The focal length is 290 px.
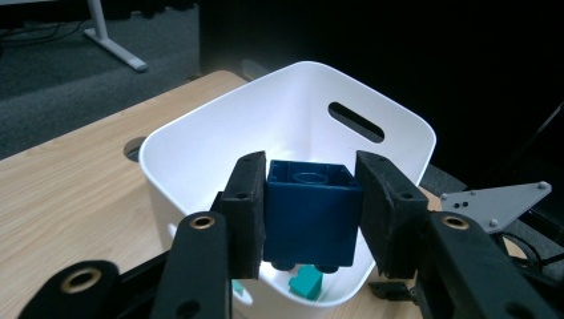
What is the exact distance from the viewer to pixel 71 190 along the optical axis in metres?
0.33

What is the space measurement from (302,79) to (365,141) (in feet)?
0.37

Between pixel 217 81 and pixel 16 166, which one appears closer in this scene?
pixel 16 166

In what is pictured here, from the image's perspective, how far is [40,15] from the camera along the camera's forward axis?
169.1 cm

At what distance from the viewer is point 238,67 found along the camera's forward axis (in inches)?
55.14

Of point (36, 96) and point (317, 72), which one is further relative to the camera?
point (36, 96)

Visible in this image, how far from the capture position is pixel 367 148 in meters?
0.37

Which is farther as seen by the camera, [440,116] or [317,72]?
[440,116]

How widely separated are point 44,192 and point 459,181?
1499 mm

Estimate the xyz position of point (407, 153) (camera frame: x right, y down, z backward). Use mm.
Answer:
(146, -8, -335)

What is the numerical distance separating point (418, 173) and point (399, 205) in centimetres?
21.2

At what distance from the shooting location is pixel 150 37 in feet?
6.01

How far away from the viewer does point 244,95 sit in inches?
11.28

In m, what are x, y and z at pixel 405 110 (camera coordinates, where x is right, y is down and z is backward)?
(0.137, -0.055, -0.321)

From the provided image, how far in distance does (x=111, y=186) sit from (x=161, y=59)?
1.58 metres

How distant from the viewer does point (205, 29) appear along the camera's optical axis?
1337 millimetres

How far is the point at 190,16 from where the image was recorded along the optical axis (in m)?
2.18
